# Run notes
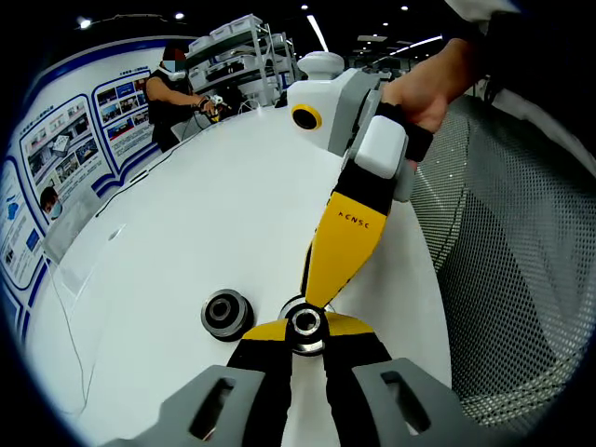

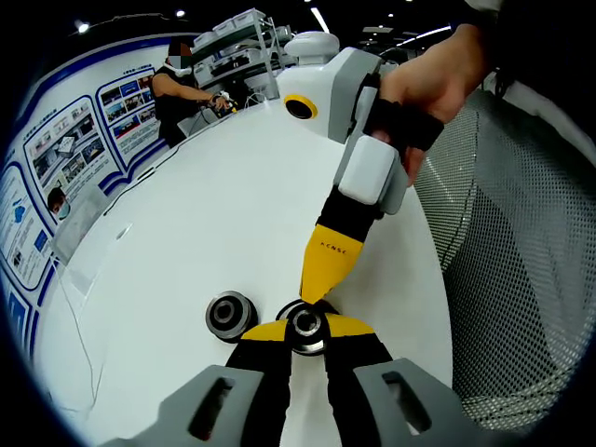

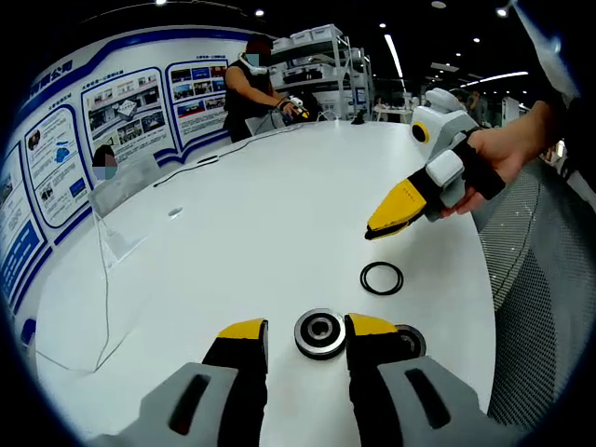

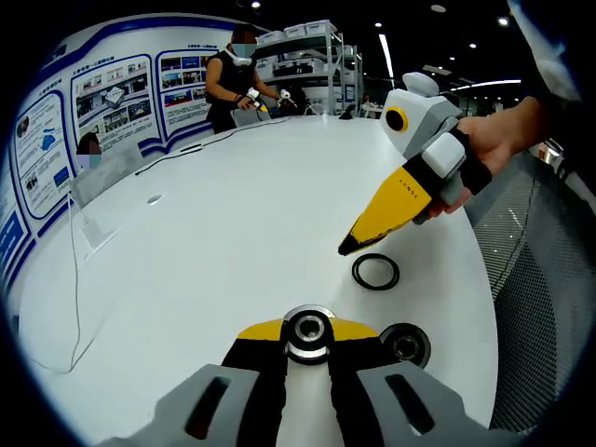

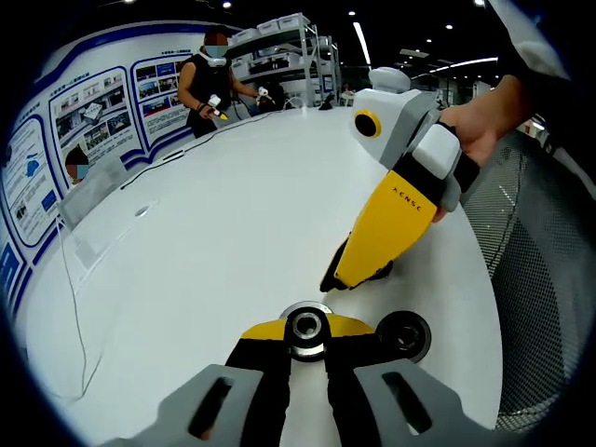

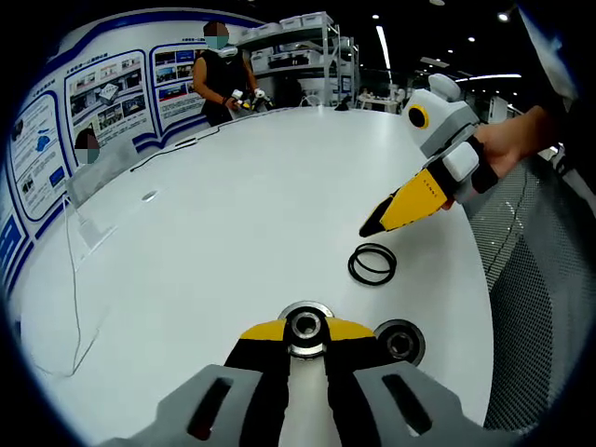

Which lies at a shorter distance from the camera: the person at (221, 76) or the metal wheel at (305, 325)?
the metal wheel
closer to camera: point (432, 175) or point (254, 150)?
point (432, 175)
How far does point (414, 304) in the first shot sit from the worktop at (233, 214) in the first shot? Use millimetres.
246 millimeters
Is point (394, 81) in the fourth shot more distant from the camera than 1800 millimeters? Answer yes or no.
yes
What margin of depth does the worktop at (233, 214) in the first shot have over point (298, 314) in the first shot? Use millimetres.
141 millimeters
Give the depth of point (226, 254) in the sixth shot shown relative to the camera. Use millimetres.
203 millimeters
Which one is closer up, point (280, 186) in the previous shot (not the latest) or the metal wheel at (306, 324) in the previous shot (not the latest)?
the metal wheel at (306, 324) in the previous shot (not the latest)
